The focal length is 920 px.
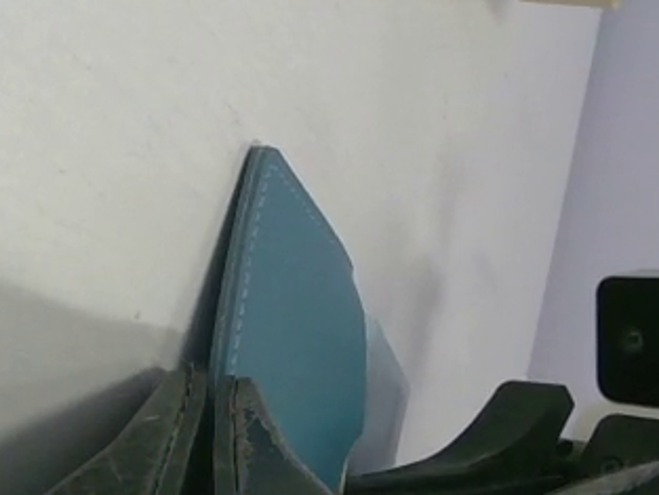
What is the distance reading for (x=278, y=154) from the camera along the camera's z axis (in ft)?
0.578

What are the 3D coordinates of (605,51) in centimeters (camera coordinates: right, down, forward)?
(24.8, -17.7, 86.3)

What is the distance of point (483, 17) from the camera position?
35.3 cm

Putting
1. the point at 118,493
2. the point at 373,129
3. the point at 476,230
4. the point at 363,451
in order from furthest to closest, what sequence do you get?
1. the point at 476,230
2. the point at 363,451
3. the point at 373,129
4. the point at 118,493

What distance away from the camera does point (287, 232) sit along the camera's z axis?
0.180 meters

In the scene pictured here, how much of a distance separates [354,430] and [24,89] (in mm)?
163

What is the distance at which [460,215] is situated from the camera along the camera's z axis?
37.2 cm

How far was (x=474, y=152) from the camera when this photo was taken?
381 millimetres

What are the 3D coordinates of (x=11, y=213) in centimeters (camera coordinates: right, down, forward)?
(-3.8, -0.4, 10.6)

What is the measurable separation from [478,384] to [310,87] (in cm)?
34.4

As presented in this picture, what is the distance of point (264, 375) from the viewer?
179 mm

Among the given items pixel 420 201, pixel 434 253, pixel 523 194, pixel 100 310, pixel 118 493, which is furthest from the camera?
pixel 523 194

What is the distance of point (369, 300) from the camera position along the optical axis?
0.264 m

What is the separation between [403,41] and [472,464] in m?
0.114

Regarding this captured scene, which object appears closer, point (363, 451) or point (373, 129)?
point (373, 129)

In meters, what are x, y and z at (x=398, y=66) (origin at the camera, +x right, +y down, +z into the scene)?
(0.018, -0.049, 0.255)

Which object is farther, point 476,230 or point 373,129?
point 476,230

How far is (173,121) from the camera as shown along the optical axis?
0.462ft

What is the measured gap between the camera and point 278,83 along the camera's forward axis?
177mm

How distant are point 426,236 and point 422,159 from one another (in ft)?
0.114

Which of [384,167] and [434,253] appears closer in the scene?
[384,167]

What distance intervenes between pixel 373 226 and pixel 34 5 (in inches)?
6.33

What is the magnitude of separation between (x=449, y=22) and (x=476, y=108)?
0.251 feet
